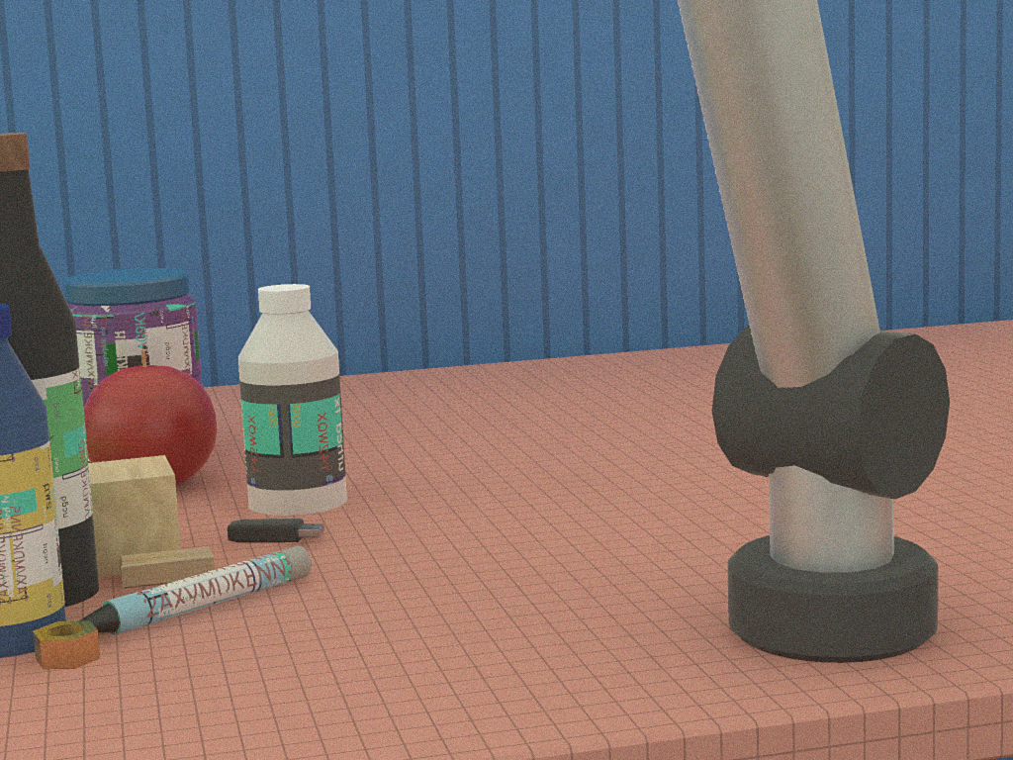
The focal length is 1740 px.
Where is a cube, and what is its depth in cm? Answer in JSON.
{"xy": [133, 510], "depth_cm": 90.7}
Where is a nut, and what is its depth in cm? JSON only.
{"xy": [66, 644], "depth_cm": 76.8}
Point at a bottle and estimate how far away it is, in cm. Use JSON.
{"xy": [291, 409], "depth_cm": 100.3}
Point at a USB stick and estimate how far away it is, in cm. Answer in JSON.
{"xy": [272, 530], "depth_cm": 95.5}
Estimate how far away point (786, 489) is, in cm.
75.1
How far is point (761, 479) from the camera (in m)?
1.052
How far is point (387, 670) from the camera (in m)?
0.751
